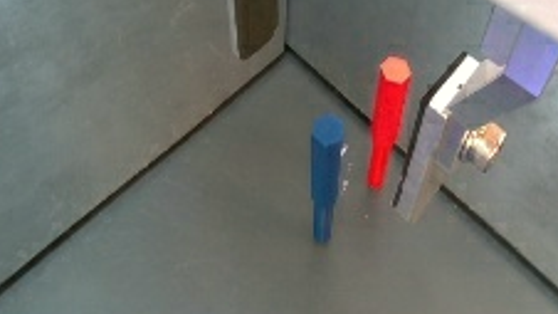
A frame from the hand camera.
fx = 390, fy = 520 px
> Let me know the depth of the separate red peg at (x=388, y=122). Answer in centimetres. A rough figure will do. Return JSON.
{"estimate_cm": 30}
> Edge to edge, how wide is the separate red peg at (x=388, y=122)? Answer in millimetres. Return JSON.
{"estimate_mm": 25}
